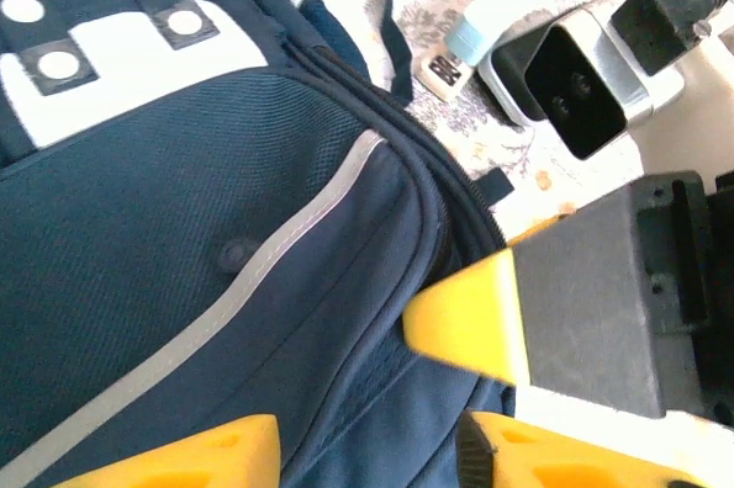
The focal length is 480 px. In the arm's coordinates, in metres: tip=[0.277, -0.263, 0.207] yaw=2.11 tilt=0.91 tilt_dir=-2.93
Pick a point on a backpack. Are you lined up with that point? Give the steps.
Backpack: at (209, 218)
Spot straight below the gripper: (302, 443)
Gap right in the picture ≈ -0.033 m
Gap up in the picture ≈ 0.085 m
Picture right, in the arm's axes = (cos(yaw), sin(yaw)) = (cos(2.11), sin(2.11)) = (-0.513, 0.858)
Picture up, in the arm's axes = (-sin(yaw), cos(yaw)) = (-0.858, -0.513)
Move = gap right × picture right + gap up × picture up = -0.033 × (-0.513, 0.858) + 0.085 × (-0.858, -0.513) = (-0.056, -0.072) m
New position = tip + move = (0.277, -0.263) + (-0.056, -0.072) = (0.221, -0.335) m
Distance to move = √((-0.056)² + (-0.072)²) = 0.091 m
Lined up (within 0.02 m)? 0.091 ≥ 0.02, so no
